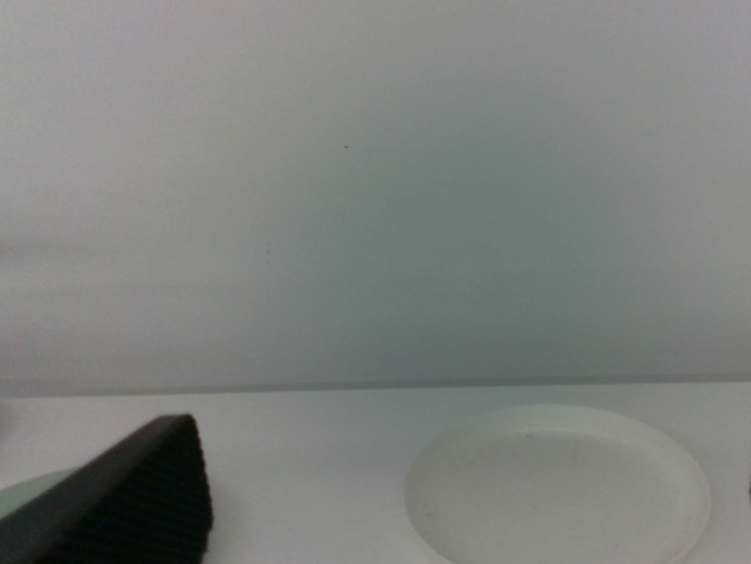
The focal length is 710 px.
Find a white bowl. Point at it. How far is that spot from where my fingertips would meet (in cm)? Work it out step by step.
Where the fingertips would meet: pixel (490, 476), depth ~ 11.9 cm
White bowl: pixel (560, 486), depth ~ 47.9 cm
Forward = object depth - fingertip depth = 47.9 - 11.9 = 36.0 cm
Right of the fingertips ~ 6.9 cm
Down from the fingertips ~ 10.4 cm
Distance = sqrt(forward**2 + right**2 + down**2) = sqrt(36.0**2 + 6.9**2 + 10.4**2) = 38.1 cm
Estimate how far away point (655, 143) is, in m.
0.595
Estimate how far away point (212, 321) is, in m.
0.666
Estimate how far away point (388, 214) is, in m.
0.625
